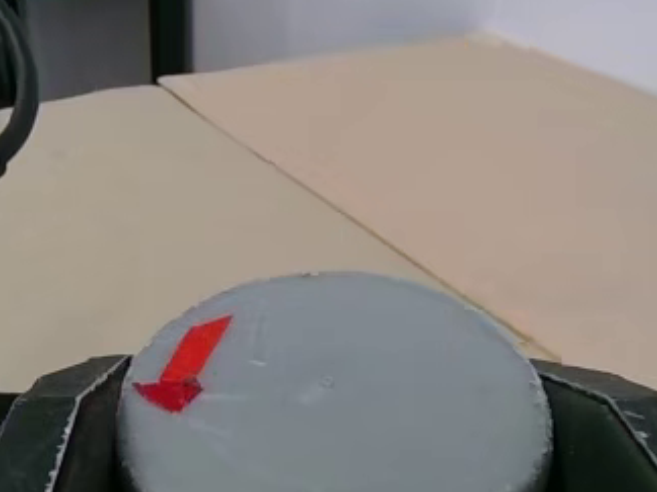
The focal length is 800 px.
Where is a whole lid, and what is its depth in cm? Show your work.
Location: (333, 432)
Opposite edges: (120, 451), (550, 451)
Size in the image = 550 - 120 = 430 px
Actual size ≈ 4.4 cm
Depth = focal length × actual size / size in the image = 800 × 4.4 / 430 = 8.2 cm
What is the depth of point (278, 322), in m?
0.10
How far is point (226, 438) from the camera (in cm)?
8.3
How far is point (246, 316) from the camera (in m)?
0.10
